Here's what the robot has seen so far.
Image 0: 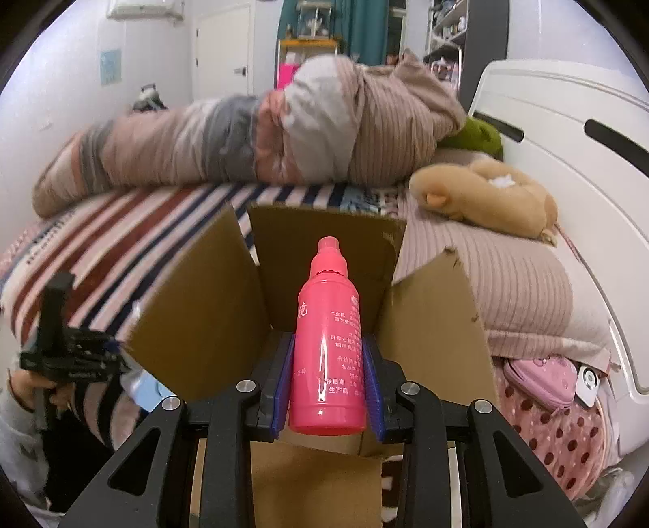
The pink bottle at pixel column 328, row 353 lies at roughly 93 millimeters from the camera.
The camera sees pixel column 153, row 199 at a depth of 580 millimeters.
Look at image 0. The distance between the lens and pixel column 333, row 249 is 139 millimeters.
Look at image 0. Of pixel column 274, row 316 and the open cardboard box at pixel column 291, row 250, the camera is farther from pixel column 274, row 316.
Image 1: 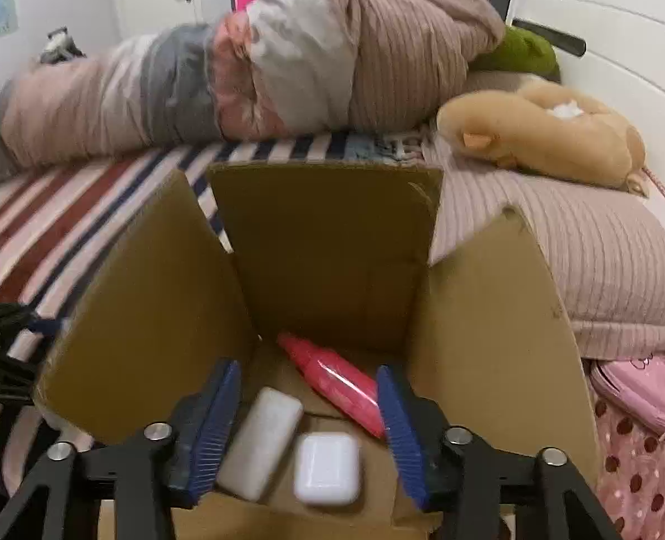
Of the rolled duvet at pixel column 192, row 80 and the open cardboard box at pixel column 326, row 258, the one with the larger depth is the rolled duvet.
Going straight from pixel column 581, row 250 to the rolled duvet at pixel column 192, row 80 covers 635 millimeters.
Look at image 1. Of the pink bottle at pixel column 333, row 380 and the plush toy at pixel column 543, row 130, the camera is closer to the pink bottle.
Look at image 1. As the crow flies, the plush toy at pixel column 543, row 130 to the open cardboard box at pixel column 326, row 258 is 334 millimeters.
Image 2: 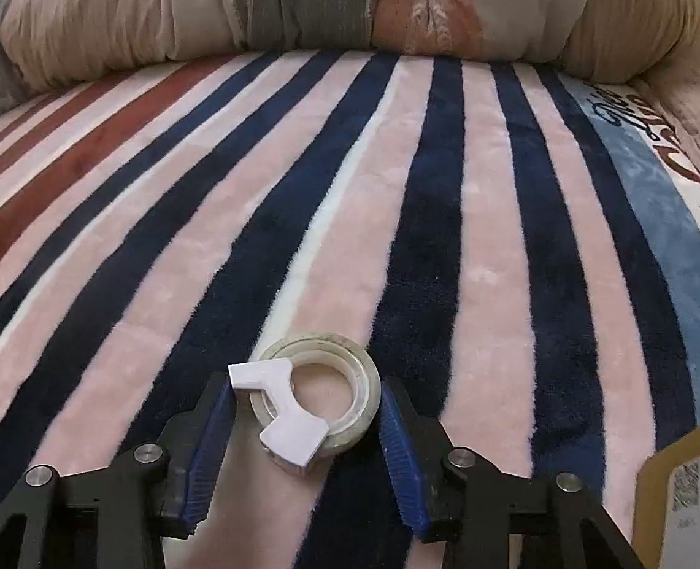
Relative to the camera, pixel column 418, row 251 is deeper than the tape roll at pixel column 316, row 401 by 48 millimeters.
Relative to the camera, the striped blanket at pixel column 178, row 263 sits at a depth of 169 millimeters.
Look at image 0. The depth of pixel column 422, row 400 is 68 millimeters.
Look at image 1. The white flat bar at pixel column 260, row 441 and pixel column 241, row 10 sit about 728 millimeters from each other.
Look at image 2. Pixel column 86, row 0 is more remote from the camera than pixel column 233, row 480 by 191 millimeters.
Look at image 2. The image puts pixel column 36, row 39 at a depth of 323 millimeters.
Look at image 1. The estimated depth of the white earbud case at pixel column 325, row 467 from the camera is 193 millimeters.
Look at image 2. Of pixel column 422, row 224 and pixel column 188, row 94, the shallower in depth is pixel column 422, row 224.
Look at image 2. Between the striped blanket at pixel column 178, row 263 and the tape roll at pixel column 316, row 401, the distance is 98 millimeters.
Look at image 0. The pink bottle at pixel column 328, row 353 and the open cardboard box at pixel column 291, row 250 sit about 145 millimeters from each other.
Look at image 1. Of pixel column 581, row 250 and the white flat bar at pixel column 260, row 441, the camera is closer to the white flat bar at pixel column 260, row 441.
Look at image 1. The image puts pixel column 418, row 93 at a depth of 529 millimeters.
